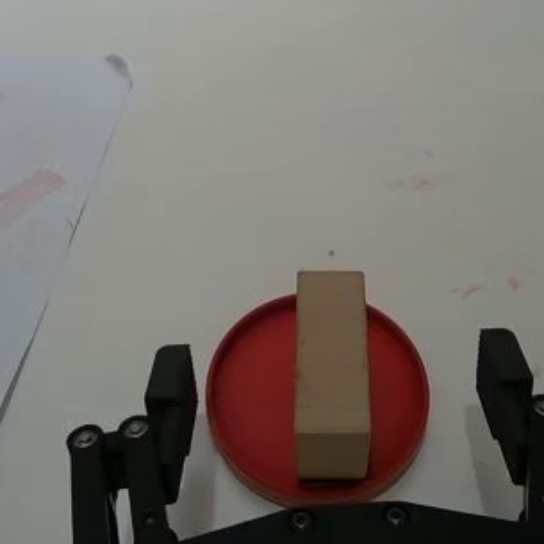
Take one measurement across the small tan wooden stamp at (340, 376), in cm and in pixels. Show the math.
Real size ~ 1.9 cm
Endpoints: (295, 376), (368, 376)
Size in pixels = 368 - 295 = 73 px
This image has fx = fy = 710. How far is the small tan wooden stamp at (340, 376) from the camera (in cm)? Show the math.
Depth = focal length * real size / size in pixels = 710 * 1.9 / 73 = 18.5 cm
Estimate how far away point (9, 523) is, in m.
0.183
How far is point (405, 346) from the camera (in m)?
0.217
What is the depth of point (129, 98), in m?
0.302
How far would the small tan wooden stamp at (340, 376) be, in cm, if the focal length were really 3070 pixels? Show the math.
Depth = focal length * real size / size in pixels = 3070 * 1.9 / 73 = 79.9 cm
